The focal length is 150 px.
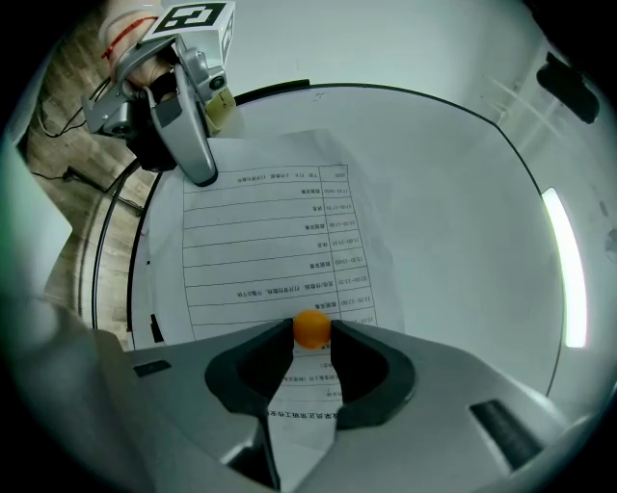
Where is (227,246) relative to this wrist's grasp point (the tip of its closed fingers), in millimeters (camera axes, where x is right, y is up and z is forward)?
(-67, 53, 13)

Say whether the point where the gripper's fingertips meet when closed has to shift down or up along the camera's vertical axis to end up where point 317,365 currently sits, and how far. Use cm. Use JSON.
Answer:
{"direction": "down", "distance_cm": 3.8}

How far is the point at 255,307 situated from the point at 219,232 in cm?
7.5

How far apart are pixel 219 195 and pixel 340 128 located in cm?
17.1

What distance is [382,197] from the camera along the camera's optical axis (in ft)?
0.41

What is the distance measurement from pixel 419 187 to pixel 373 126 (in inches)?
4.37

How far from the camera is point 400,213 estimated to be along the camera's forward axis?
0.390 feet

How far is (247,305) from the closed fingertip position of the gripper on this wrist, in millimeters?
44

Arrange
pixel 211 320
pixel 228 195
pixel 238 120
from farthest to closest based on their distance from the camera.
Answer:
pixel 238 120 → pixel 228 195 → pixel 211 320

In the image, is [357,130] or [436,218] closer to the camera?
[436,218]

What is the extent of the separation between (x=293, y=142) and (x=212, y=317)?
0.676 ft

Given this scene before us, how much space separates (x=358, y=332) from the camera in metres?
0.08

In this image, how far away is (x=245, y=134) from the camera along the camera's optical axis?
17.5 cm

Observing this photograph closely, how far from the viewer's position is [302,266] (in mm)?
116

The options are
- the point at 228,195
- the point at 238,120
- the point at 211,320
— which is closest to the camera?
the point at 211,320

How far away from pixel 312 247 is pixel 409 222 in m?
0.09

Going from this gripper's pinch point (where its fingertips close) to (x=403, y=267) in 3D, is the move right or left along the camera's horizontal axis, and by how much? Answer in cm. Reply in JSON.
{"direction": "right", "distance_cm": 8.3}

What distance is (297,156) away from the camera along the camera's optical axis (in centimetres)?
14.7

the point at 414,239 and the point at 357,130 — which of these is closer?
the point at 414,239

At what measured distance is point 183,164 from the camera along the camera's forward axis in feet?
0.29

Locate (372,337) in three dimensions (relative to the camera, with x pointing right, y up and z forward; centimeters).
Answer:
(3.6, -5.2, 7.2)

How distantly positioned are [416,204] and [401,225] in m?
0.03

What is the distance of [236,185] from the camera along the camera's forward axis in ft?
0.43

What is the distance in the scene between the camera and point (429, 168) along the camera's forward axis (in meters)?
0.13

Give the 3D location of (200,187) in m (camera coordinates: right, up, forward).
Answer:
(-0.113, 0.061, 0.123)

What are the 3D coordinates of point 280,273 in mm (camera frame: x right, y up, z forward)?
(-24, -22, 114)
